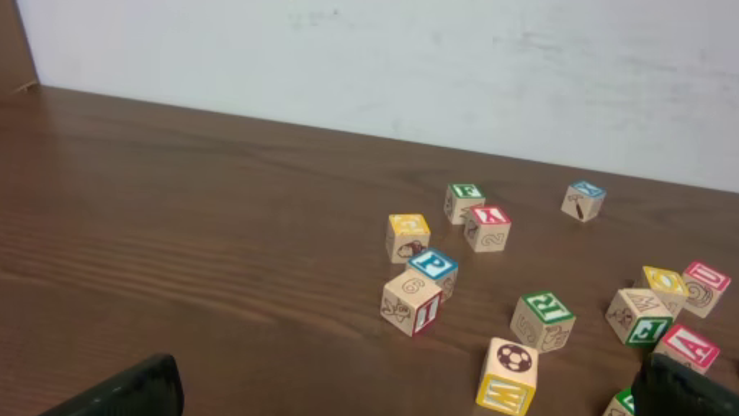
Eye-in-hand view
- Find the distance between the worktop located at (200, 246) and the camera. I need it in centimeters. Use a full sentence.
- The range from the camera to the worktop located at (200, 246) is 39.2cm.
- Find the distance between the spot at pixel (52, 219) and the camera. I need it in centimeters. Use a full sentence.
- The range from the camera to the spot at pixel (52, 219) is 40.8cm.
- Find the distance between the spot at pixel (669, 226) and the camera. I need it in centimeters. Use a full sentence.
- The range from the camera to the spot at pixel (669, 226) is 48.5cm.
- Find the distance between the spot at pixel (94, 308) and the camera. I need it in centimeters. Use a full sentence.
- The range from the camera to the spot at pixel (94, 308) is 32.6cm.
